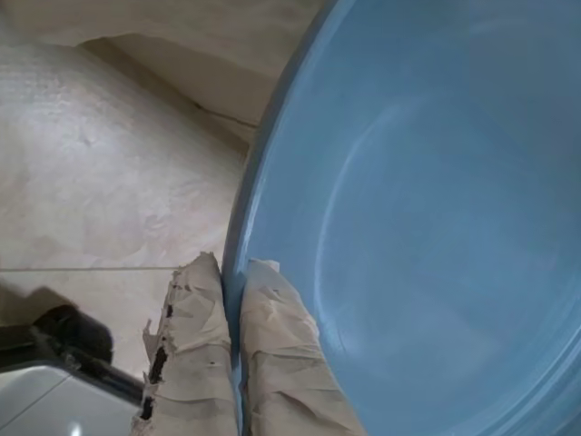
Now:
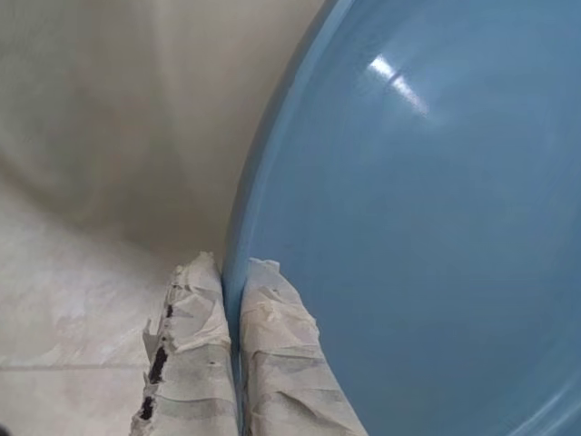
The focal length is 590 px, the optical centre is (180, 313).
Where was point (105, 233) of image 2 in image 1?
[188, 130]
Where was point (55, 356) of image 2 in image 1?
[143, 257]
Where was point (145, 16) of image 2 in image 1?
out of view
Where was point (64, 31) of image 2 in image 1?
out of view
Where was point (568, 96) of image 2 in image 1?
out of view
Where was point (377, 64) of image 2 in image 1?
out of view
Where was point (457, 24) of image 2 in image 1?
out of view
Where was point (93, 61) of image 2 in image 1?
out of view
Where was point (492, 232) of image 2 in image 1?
out of view
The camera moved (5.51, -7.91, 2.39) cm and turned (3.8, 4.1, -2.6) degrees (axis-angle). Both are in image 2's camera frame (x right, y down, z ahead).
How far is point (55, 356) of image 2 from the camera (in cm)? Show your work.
Match in image 1: (143, 257)
Lens distortion: small
Without the rotation = (143, 257) rotated by (-3.8, -4.1, 2.6) degrees = (102, 293)
Shift in y = 293 - 356 = -63 px
Pixels from centre = 293 - 313 = -20 px
Depth = (focal length × move down - pixels from centre × move ahead) / shift = (590 × (-7.91) - (-20) × 2.39) / (-63) = (-4666.9 - (-47.8)) / (-63) = -4619.1 / (-63) = 73.3 cm
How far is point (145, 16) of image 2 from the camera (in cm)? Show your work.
Match in image 1: out of view, so can't triangulate
Depth ≈ 60.2 cm
